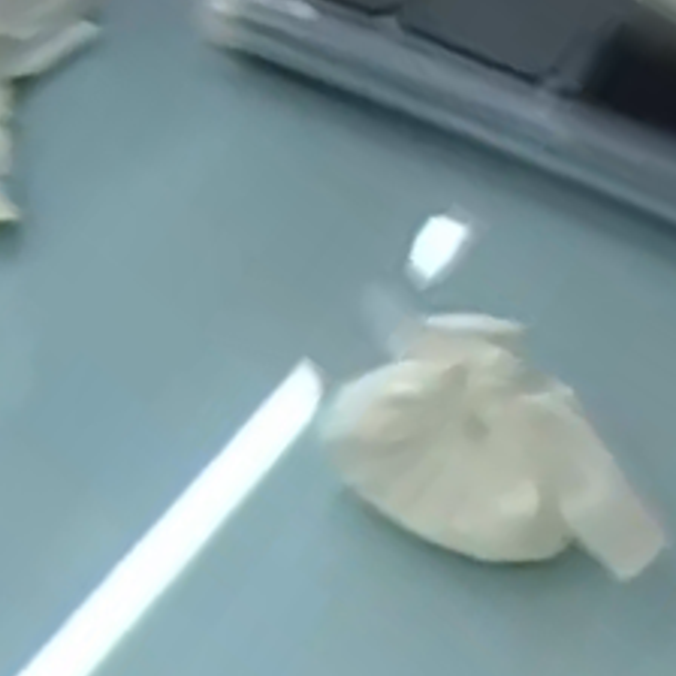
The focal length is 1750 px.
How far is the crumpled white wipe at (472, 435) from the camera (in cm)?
39.6
